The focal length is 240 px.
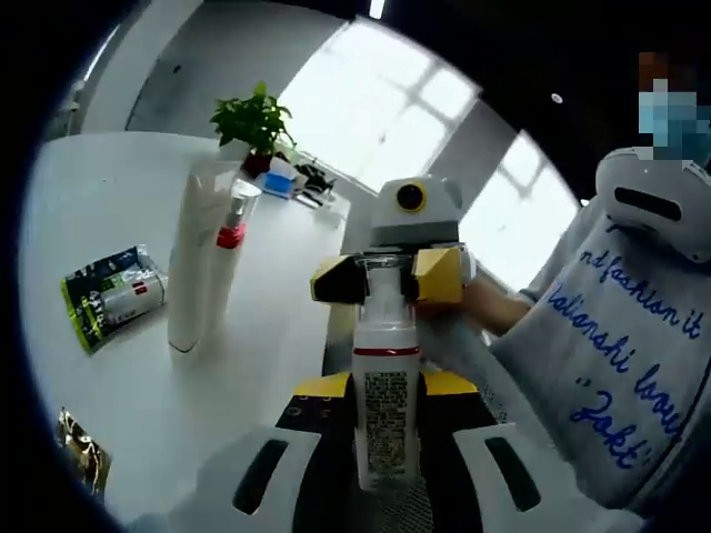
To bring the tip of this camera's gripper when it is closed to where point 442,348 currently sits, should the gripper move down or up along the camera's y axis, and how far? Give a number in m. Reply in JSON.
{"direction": "down", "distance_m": 0.028}

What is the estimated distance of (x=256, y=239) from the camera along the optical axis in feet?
1.471

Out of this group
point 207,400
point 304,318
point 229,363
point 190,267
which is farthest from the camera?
point 304,318

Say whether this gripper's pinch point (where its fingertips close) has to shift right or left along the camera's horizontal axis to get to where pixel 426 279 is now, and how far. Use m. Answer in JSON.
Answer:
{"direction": "right", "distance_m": 0.020}

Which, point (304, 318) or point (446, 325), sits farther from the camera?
point (304, 318)

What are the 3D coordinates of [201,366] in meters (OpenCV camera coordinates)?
(-0.175, 0.092, 0.169)

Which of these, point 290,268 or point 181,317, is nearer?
point 181,317

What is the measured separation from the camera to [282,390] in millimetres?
213

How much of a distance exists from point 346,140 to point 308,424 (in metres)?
2.407

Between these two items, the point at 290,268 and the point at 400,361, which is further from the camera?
the point at 290,268

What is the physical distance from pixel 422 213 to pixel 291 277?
303mm

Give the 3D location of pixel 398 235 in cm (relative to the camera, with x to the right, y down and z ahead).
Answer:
(1.7, -3.3, 20.3)

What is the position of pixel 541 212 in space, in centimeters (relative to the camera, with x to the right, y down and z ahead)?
(212.6, -79.4, 246.8)

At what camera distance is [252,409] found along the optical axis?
0.172 meters

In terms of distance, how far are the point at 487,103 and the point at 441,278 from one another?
286.8cm

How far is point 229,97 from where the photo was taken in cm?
150.0

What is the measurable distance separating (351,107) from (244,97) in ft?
3.668

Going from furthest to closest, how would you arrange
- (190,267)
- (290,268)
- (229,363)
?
(290,268) → (229,363) → (190,267)

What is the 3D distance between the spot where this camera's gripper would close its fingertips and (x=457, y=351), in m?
0.133

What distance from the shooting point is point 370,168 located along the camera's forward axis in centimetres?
219.5

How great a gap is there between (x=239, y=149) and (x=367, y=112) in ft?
5.537

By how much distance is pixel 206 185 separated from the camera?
0.097 m

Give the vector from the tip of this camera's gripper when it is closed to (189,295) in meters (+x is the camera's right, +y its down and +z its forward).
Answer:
(-0.131, -0.035, 0.001)

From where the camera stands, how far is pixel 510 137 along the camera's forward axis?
2.068 meters

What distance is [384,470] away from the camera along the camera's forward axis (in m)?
0.082

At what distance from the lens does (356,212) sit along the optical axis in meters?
2.292

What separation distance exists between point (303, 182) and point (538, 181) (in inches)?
108.70
